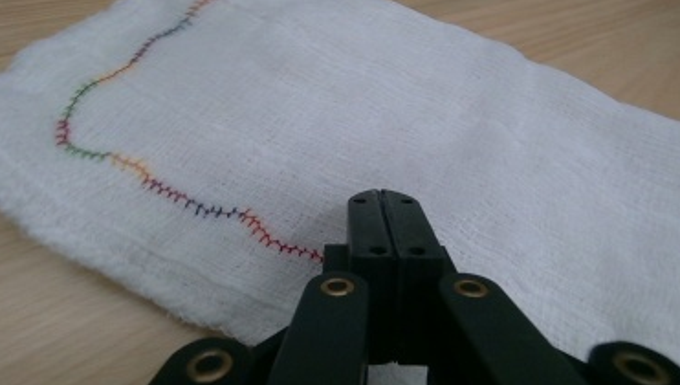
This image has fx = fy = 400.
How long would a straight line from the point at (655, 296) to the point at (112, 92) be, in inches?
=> Somewhere around 7.2 inches.
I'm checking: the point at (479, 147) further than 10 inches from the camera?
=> no
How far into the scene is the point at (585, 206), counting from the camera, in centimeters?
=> 13.7 centimeters or so.
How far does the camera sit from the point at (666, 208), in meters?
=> 0.140 meters, roughly.
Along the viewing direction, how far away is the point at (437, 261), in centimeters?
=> About 7.3 centimeters.
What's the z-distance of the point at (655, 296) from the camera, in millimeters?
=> The point at (655, 296) sits about 121 millimeters away.
